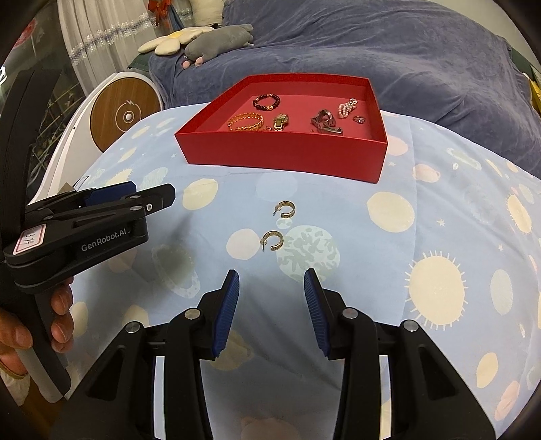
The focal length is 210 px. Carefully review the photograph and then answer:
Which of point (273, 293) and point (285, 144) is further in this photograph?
point (285, 144)

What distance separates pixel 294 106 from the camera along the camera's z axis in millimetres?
324

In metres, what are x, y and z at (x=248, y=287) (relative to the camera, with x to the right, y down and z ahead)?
(-0.017, 0.051, 0.153)

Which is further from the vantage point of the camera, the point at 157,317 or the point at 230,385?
the point at 157,317

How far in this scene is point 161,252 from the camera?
18.4 cm

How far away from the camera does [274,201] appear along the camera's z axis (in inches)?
7.85

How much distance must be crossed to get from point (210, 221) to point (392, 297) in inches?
6.83

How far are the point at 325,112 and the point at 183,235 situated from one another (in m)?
0.244

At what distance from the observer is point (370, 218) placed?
0.172 metres

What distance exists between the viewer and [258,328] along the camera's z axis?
13.2 centimetres

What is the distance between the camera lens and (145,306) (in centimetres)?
15.0

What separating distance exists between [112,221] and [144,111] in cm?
115.7

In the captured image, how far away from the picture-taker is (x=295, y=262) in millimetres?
160

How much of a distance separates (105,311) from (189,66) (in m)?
1.227

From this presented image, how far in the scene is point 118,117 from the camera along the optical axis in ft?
2.434

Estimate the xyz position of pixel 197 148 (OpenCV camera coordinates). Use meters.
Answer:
(-0.090, -0.087, 0.232)
